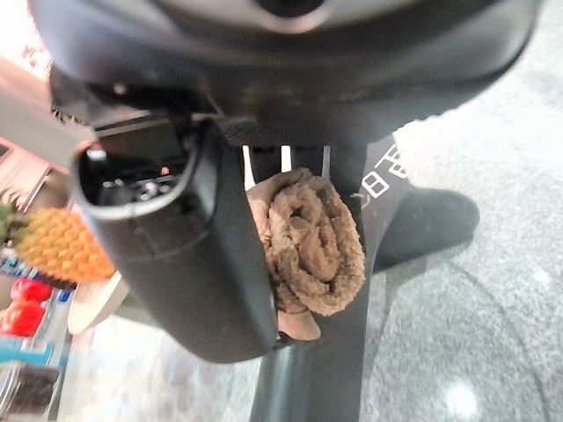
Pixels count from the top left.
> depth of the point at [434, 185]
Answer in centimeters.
49.4 centimeters
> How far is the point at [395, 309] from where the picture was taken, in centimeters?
44.6 centimeters
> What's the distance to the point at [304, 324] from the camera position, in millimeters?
102 millimeters
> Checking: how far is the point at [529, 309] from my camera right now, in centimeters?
33.8 centimeters
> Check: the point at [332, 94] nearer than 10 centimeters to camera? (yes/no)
Yes
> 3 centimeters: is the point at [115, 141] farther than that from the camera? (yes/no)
Yes
